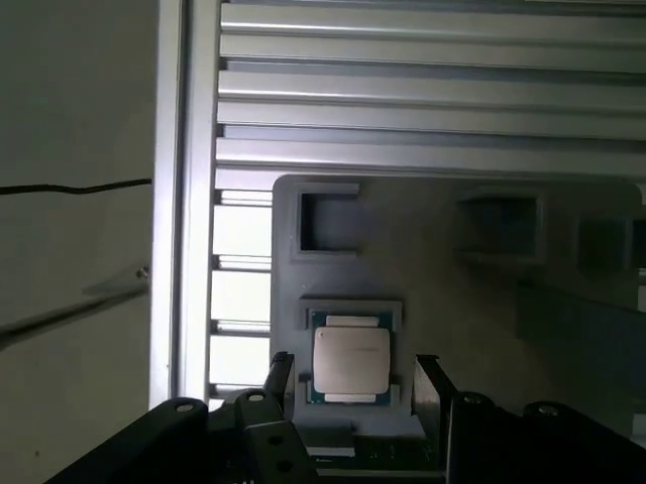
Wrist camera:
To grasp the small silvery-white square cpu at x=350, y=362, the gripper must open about 1.7 in.
